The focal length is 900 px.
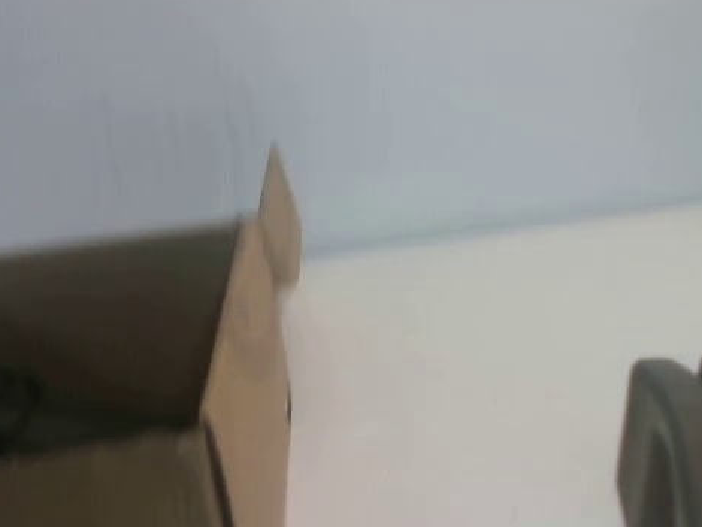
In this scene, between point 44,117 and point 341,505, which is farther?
point 44,117

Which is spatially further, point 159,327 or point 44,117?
point 44,117

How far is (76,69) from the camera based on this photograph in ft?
2.15

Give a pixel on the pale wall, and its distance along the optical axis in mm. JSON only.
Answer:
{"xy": [474, 51], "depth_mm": 675}

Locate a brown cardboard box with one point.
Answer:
[87,408]

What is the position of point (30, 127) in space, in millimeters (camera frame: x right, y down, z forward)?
(-239, -102, 671)

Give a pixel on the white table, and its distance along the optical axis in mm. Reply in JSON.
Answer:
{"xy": [474, 379], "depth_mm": 541}

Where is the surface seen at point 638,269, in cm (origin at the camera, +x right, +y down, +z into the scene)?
(20.9, 0.4, 65.9)

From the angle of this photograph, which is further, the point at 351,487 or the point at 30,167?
the point at 30,167

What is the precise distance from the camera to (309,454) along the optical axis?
48.9 centimetres

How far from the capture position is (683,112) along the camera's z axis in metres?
0.71

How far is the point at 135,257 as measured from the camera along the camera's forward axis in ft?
1.61

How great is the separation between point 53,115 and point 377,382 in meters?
0.32

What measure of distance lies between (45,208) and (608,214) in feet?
1.49

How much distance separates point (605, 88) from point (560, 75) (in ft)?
0.13

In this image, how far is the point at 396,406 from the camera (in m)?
0.52

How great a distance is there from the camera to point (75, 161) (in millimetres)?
686

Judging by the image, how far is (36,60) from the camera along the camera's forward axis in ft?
2.13

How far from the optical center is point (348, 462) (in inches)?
18.90

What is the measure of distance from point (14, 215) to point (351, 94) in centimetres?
27.9
